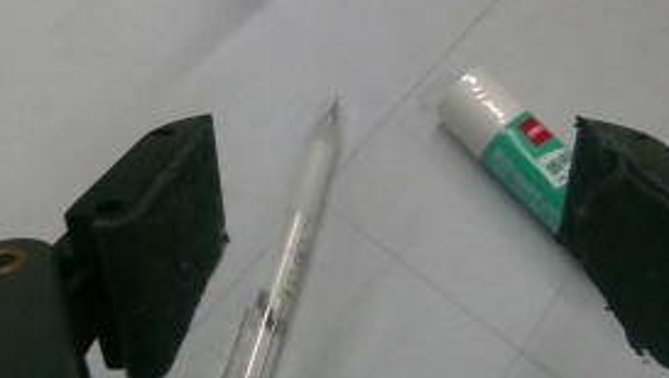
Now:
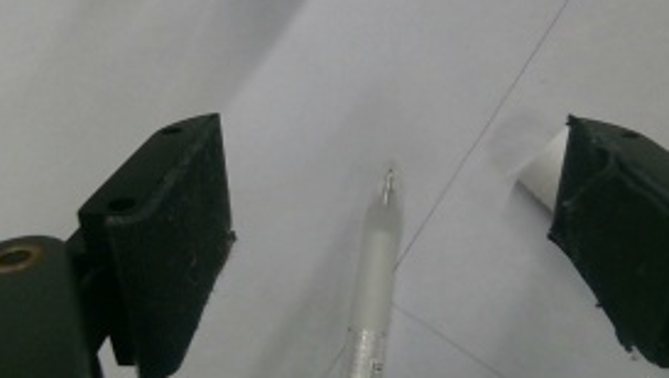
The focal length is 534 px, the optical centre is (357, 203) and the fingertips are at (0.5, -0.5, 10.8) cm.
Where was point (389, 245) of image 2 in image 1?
[328, 154]
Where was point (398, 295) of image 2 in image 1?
[332, 198]
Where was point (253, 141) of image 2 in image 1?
[228, 78]
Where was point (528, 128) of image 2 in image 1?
[452, 87]
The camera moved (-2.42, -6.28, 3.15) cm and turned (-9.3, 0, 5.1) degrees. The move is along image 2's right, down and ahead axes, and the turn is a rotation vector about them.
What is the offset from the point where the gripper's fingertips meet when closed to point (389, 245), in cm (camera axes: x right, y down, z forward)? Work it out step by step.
Same point in image 1: (328, 154)
Lens distortion: small
Corrected for the turn = (328, 154) rotated by (9.3, 0, -5.1) degrees = (319, 67)
Disparity in y = 67 - 245 = -178 px
Pixels from centre = 67 - 203 = -136 px
Depth = (focal length * move down - pixels from centre * move ahead) / disparity = (534 * (-6.28) - (-136) * 3.15) / (-178) = (-3353.52 - (-428.4)) / (-178) = -2925.12 / (-178) = 16.4 cm
Right of the camera = (x - centre x) * depth / focal length = (389 - 357) * 16.4 / 534 = 1.0 cm
Down from the camera = (y - centre y) * depth / focal length = (245 - 203) * 16.4 / 534 = 1.3 cm
From the fingertips = (right, down, depth) - fingertips = (1.0, 1.3, 16.4) - (0.5, -0.5, 10.8) = (0.5, 1.8, 5.6) cm
Between the fingers? no
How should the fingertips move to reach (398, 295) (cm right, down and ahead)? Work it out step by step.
Same point in image 1: (332, 198)
Lens distortion: small
Corrected for the turn = (332, 198) rotated by (9.3, 0, -5.1) degrees = (327, 113)
Disparity in y = 113 - 295 = -182 px
Pixels from centre = 113 - 203 = -90 px
Depth = (focal length * move down - pixels from centre * move ahead) / disparity = (534 * (-6.28) - (-90) * 3.15) / (-182) = (-3353.52 - (-283.5)) / (-182) = -3070.02 / (-182) = 16.9 cm
Right of the camera = (x - centre x) * depth / focal length = (398 - 357) * 16.9 / 534 = 1.3 cm
Down from the camera = (y - centre y) * depth / focal length = (295 - 203) * 16.9 / 534 = 2.9 cm
From the fingertips = (right, down, depth) - fingertips = (1.3, 2.9, 16.9) - (0.5, -0.5, 10.8) = (0.8, 3.4, 6.1) cm
Between the fingers? no
